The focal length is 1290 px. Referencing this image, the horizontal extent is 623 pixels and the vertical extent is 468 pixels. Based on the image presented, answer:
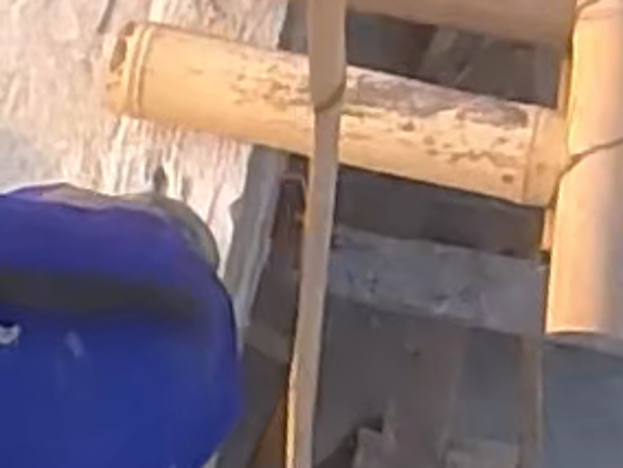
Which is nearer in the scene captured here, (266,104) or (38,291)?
(38,291)

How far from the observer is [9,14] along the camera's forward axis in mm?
1304

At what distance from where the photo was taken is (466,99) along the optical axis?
1.121 meters

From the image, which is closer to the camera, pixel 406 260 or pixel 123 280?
pixel 123 280

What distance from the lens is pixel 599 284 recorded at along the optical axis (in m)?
1.056

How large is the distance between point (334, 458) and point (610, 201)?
0.925 meters

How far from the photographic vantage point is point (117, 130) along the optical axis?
4.010 feet

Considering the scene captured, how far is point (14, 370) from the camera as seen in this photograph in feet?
1.855

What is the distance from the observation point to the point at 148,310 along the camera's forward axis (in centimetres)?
60.8

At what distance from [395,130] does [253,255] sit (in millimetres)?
243

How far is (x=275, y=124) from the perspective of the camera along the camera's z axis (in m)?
1.134

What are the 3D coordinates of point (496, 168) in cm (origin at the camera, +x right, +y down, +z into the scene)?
(16.1, -5.7, 110.8)

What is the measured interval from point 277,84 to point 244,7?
13.1 cm

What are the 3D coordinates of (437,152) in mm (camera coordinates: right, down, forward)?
(110, -70, 1115)

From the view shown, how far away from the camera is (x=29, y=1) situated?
51.36 inches

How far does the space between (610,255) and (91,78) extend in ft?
1.781

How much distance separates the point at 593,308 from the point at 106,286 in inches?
22.26

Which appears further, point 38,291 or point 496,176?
point 496,176

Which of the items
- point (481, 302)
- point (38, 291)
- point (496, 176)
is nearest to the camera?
point (38, 291)

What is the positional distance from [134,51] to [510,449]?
95.2 cm

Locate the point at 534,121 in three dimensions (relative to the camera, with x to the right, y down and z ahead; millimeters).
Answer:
(193, -97, 1107)

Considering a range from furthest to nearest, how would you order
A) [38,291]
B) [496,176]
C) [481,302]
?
[481,302], [496,176], [38,291]

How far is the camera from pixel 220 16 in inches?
47.93
